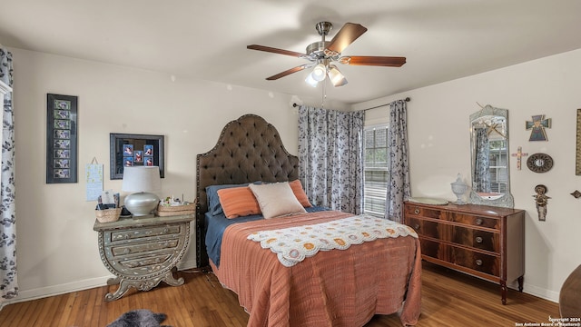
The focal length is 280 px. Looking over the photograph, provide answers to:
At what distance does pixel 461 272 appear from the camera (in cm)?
330

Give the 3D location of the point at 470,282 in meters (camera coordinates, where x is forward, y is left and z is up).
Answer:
(3.13, -2.03, -1.33)

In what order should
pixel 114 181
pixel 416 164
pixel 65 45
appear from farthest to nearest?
pixel 416 164, pixel 114 181, pixel 65 45

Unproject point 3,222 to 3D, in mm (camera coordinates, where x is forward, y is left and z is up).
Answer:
(2436, 2514, -520)

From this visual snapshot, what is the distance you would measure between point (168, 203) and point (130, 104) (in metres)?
1.20

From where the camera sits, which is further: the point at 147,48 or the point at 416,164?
the point at 416,164

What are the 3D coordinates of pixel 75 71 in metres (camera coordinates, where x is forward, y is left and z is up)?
(2.88, 2.22, 0.95)

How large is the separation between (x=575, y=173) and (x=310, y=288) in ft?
9.01

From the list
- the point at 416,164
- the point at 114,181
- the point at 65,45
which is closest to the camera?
the point at 65,45

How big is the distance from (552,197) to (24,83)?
5.26m

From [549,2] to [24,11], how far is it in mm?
3550

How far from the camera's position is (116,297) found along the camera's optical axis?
2652 mm

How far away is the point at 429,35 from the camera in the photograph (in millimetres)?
2285

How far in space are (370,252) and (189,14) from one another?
2.21m

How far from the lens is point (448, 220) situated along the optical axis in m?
3.09

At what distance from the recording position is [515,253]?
2.79m

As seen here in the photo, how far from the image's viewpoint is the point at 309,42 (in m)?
2.39

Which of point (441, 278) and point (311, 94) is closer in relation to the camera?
point (441, 278)

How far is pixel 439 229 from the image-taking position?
10.4ft

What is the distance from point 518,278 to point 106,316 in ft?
13.1

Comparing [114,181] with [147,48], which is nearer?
[147,48]

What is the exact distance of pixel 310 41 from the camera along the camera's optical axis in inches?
93.3

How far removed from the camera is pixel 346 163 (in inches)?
187
